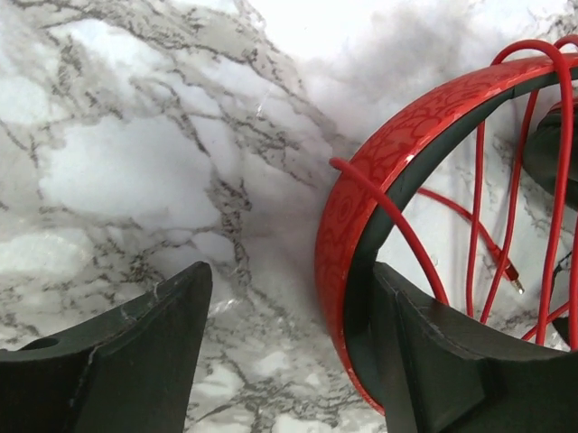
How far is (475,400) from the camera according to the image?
57 millimetres

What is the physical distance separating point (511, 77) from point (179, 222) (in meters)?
0.13

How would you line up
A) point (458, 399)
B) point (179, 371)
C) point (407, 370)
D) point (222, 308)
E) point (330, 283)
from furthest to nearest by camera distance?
1. point (222, 308)
2. point (330, 283)
3. point (179, 371)
4. point (407, 370)
5. point (458, 399)

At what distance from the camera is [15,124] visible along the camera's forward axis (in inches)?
4.94

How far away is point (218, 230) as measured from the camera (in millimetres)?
152

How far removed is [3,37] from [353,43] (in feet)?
0.38

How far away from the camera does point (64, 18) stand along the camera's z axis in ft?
0.40

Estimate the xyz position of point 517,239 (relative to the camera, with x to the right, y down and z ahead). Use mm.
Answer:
(121, 12, 200)

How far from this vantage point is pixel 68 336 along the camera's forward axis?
0.268ft

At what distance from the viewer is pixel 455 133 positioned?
124 millimetres

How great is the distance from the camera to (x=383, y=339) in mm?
121

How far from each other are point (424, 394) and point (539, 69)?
4.45 inches

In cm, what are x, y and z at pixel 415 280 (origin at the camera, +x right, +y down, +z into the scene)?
(6.2, 3.1, 18.7)

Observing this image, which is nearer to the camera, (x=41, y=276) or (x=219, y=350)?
(x=41, y=276)

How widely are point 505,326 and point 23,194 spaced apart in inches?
9.29

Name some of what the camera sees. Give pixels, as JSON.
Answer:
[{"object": "band", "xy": [344, 212]}]

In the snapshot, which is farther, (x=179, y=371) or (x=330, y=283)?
(x=330, y=283)

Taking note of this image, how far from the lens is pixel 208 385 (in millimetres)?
167
